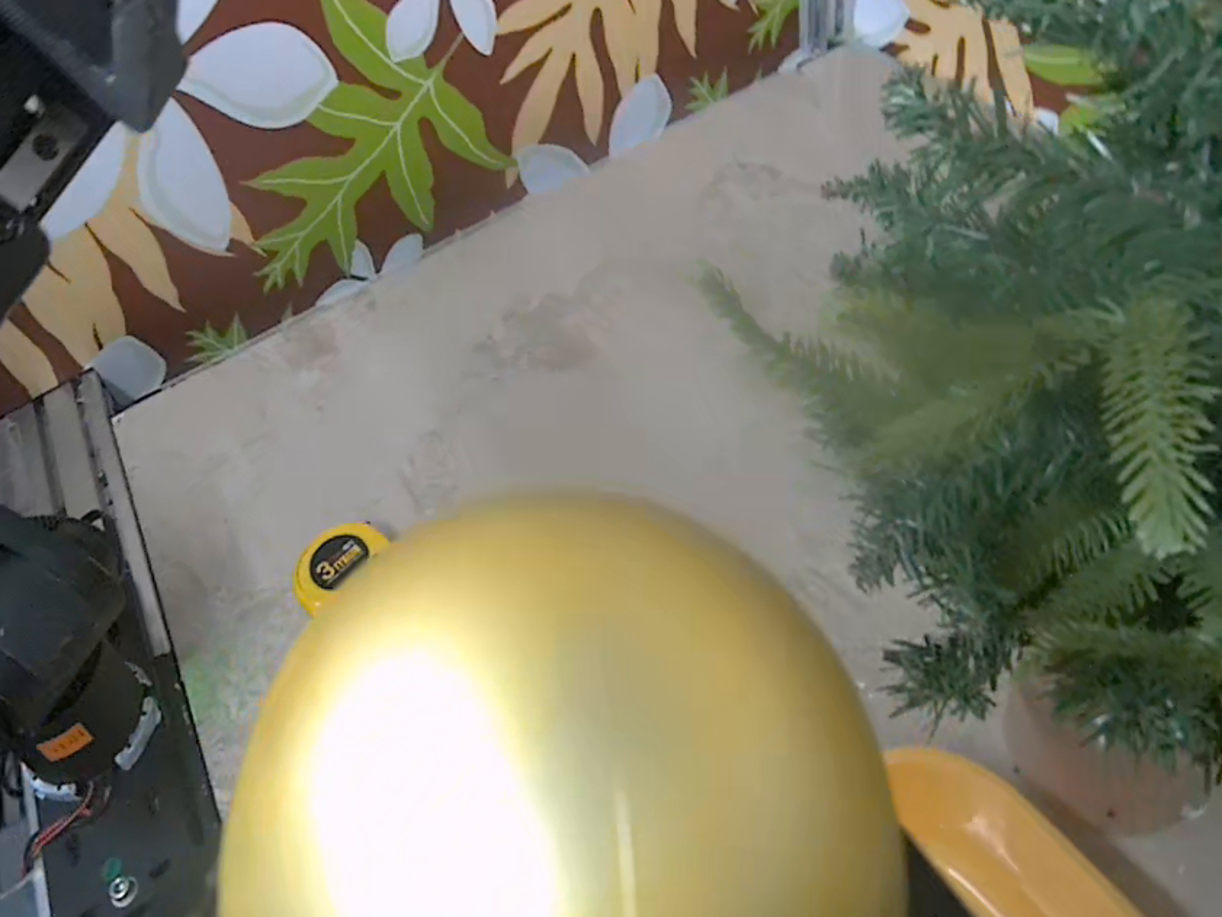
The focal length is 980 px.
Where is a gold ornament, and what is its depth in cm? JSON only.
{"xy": [568, 840], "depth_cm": 6.4}
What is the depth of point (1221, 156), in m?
0.27
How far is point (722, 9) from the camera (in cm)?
91.2
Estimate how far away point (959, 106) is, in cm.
28.5
